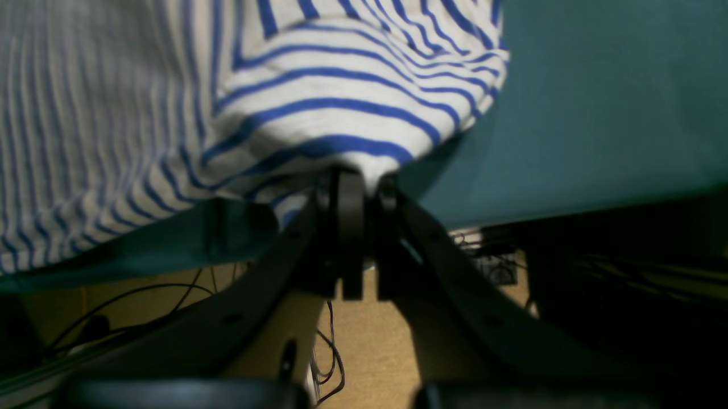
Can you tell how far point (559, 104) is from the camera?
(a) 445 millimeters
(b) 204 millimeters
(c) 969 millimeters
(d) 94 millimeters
b

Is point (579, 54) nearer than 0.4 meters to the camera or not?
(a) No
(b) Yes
b

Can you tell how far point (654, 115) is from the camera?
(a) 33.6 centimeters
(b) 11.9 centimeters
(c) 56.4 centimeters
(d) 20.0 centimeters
d

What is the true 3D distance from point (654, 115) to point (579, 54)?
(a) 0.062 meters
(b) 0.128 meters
a

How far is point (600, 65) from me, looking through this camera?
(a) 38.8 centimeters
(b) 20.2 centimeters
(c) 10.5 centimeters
b

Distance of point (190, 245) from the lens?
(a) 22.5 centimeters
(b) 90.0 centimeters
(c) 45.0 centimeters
a

